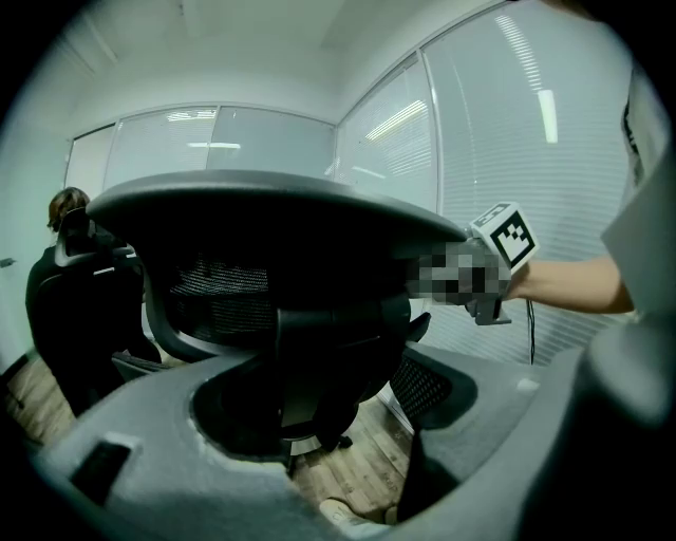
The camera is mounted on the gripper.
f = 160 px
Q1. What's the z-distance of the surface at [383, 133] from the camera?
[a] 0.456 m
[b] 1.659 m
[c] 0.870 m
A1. [c]

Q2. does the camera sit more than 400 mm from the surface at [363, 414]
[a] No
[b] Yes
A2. [b]

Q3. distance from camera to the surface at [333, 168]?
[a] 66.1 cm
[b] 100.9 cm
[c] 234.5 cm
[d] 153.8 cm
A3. [d]

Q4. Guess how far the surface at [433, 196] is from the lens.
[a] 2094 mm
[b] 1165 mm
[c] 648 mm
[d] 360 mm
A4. [c]

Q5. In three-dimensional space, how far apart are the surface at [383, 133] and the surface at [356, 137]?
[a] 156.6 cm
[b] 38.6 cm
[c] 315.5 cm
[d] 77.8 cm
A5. [b]

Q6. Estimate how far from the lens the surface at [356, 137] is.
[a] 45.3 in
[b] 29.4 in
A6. [a]

